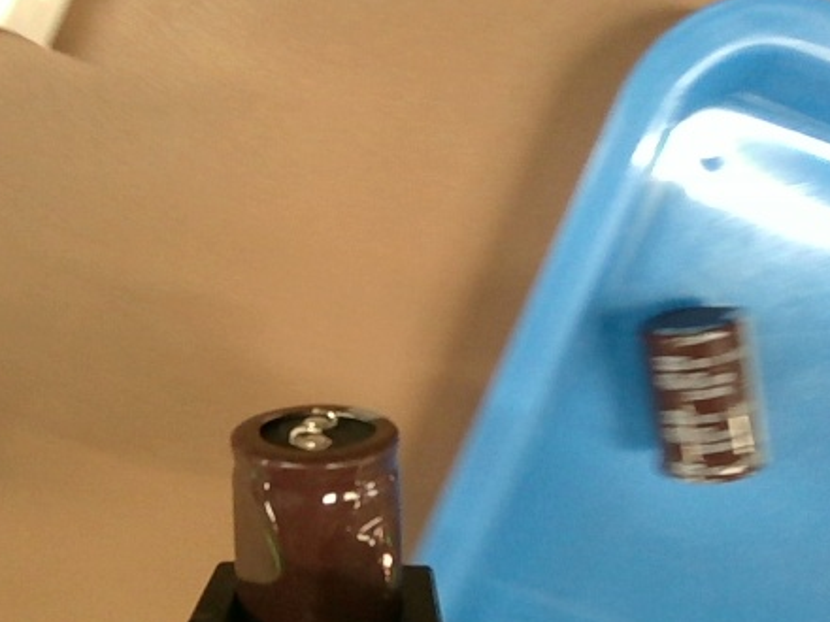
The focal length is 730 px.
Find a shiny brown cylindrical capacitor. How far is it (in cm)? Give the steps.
Position in the image: (314, 474)
Edges: (238, 587), (398, 582)
Apparent span = sqrt((398 - 238)^2 + (587 - 582)^2) = 160 px
Actual span ≈ 2.8 cm
Depth = focal length * actual span / apparent span = 730 * 2.8 / 160 = 12.8 cm
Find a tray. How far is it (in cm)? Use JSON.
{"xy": [774, 176], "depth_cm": 21.1}
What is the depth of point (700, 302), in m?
0.222
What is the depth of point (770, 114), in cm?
20.6
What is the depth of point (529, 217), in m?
0.222
